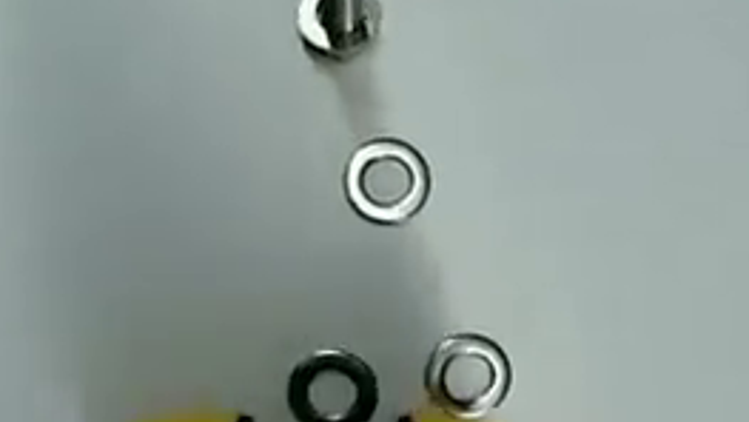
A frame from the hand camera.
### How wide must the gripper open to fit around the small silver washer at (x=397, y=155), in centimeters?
1.9 cm.

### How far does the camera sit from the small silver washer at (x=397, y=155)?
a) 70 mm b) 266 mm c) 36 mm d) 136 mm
d

